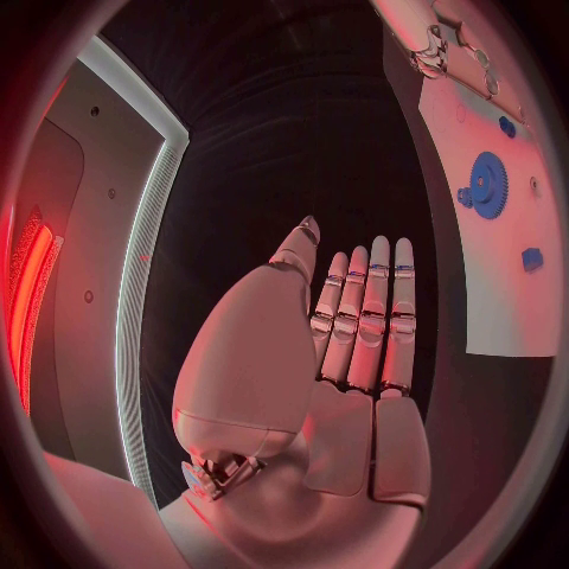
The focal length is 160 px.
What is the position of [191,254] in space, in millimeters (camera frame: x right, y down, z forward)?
(-550, -142, 837)

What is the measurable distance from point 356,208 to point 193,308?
2.855ft

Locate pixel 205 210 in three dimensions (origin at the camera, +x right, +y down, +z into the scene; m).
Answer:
(-0.475, -0.349, 0.845)

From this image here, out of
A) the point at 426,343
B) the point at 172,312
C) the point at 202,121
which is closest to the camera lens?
the point at 426,343

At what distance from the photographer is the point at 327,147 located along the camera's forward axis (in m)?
0.652

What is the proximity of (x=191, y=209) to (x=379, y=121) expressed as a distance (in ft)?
3.804

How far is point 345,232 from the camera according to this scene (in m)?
0.586

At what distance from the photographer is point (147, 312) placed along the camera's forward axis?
0.942 meters

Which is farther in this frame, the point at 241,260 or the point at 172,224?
the point at 172,224

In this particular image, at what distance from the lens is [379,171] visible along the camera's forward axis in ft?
1.854

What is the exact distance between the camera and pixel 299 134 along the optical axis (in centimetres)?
70.8

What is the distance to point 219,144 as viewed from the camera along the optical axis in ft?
2.947

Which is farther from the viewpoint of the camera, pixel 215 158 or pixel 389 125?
pixel 215 158

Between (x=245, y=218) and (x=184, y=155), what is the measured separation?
98.2cm

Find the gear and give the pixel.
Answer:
[486,183]

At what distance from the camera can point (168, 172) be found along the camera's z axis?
3.308ft

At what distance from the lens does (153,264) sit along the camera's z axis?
0.976 metres

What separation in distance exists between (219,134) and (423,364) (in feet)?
4.990
